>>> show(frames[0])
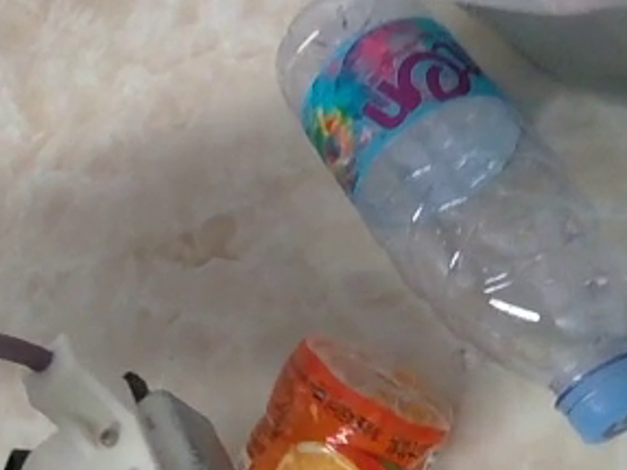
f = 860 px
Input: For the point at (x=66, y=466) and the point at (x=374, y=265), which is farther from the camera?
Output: the point at (x=374, y=265)
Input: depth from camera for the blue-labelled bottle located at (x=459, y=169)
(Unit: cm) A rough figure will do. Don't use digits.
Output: thirty centimetres
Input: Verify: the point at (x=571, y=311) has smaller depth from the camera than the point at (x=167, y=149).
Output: yes
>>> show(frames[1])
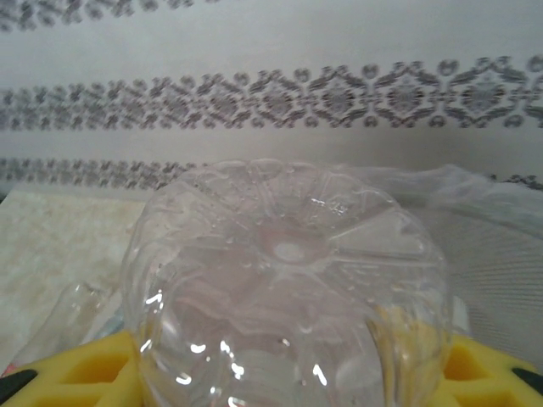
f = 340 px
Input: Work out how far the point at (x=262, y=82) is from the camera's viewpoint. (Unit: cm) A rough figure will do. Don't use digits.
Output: thirty-two centimetres
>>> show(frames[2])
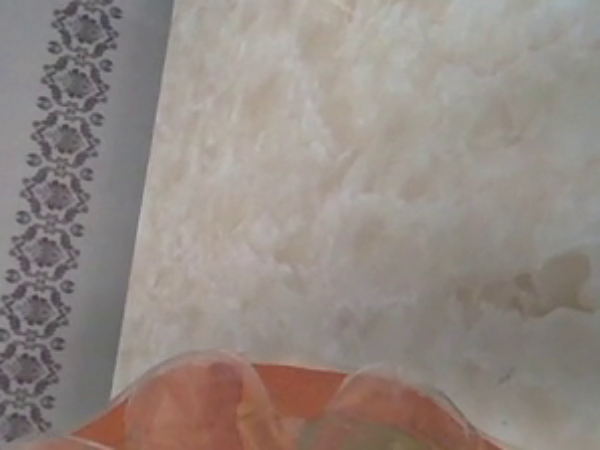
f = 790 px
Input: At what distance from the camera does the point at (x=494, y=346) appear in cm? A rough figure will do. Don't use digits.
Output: thirty-six centimetres
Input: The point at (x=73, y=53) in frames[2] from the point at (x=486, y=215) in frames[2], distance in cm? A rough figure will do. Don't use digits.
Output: fifty-nine centimetres
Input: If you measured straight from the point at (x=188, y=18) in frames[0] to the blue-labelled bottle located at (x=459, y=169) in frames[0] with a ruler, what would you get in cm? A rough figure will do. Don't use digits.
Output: twenty-six centimetres
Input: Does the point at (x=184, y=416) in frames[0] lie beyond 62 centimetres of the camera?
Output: no
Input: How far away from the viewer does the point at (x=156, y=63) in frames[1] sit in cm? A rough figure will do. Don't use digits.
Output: thirty-three centimetres
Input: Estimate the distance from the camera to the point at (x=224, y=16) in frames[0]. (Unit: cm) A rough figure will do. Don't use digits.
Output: forty-nine centimetres
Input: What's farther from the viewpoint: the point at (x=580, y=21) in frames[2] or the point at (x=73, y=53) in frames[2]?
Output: the point at (x=73, y=53) in frames[2]
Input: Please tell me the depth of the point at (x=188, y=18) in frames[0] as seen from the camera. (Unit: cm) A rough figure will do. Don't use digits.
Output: fifty-one centimetres
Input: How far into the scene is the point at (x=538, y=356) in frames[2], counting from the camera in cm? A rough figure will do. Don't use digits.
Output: thirty-four centimetres
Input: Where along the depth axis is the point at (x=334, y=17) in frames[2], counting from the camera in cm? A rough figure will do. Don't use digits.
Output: fifty-five centimetres
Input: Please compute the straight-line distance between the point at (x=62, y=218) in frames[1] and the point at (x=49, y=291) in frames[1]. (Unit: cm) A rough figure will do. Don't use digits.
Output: fifteen centimetres
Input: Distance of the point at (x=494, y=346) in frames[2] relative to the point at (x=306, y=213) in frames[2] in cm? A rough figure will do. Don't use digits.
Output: nineteen centimetres
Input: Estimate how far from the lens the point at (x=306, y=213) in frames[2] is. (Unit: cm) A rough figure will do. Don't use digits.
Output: fifty-two centimetres
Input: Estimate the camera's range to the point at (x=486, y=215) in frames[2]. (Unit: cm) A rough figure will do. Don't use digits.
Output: thirty-eight centimetres
